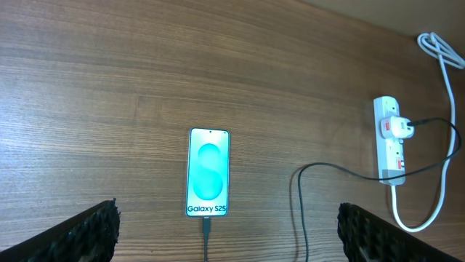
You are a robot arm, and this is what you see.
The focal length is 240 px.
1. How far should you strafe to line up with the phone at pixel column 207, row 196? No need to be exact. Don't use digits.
four centimetres left
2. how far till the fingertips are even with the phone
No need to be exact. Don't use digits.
twenty-three centimetres
